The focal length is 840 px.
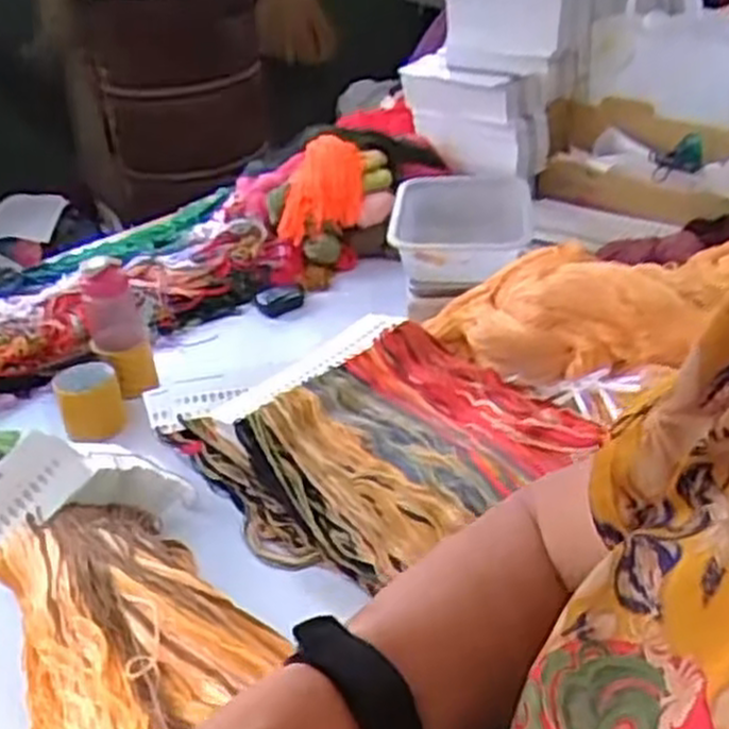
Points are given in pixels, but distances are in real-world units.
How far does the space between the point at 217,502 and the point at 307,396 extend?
0.168 metres

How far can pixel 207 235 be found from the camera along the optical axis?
64.39 inches

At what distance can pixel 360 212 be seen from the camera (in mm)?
1587

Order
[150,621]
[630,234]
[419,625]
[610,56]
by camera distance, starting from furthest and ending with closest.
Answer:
1. [610,56]
2. [630,234]
3. [150,621]
4. [419,625]

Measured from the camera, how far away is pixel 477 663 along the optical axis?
1.126 ft

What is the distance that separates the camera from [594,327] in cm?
109.7

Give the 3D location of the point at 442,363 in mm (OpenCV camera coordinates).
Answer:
(97, 1, 1078)

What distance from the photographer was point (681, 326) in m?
1.095

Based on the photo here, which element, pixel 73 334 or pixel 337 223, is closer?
pixel 73 334

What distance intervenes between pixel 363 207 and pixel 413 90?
17.53 inches

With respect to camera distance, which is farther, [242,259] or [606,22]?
[606,22]

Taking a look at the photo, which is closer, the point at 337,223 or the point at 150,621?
the point at 150,621

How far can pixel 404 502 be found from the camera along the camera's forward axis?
2.817 ft

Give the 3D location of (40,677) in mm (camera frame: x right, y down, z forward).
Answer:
(-299, 288, 735)

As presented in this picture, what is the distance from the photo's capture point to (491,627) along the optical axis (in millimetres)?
349

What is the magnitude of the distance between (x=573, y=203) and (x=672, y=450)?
139.6cm

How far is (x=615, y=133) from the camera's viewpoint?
64.35 inches

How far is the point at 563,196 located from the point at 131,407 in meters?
0.935

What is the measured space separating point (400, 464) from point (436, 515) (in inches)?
2.78

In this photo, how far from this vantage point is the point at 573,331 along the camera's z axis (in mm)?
1116

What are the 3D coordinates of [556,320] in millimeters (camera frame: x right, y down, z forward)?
(244, -54, 1115)

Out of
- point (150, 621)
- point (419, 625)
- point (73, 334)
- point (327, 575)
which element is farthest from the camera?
point (73, 334)

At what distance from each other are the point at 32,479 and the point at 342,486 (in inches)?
12.83
